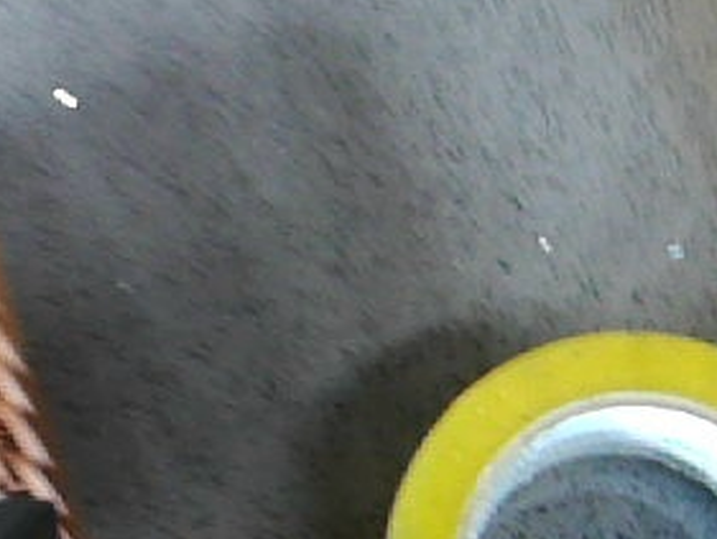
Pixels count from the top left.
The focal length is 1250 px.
Prompt: From the camera, how far is the surface at (631, 146)?
[A] 0.354 m
[B] 0.695 m
Response: [A] 0.354 m

Prompt: I'm trying to figure out how much farther back the surface at (516, 31) is than the surface at (427, 468). Any idea?
[A] 0.101 m
[B] 0.057 m
Response: [A] 0.101 m

Prompt: Which sits closer to the camera, the surface at (246, 519) or the surface at (521, 16), in this frame?
[A] the surface at (521, 16)
[B] the surface at (246, 519)
Response: [B] the surface at (246, 519)

Prompt: What depth would a depth sensor at the camera report for the surface at (139, 384)?
[A] 0.336 m
[B] 1.050 m
[C] 0.190 m
[D] 0.594 m
Response: [A] 0.336 m

Prompt: In this photo, does the surface at (90, 174) lie less than 0.2 m from the point the shot was taken from?
[A] Yes
[B] No
Response: [B] No

Prompt: What is the direct line distance between the surface at (246, 519) and the surface at (139, 384)?
[A] 0.047 m
[B] 0.078 m
Response: [A] 0.047 m

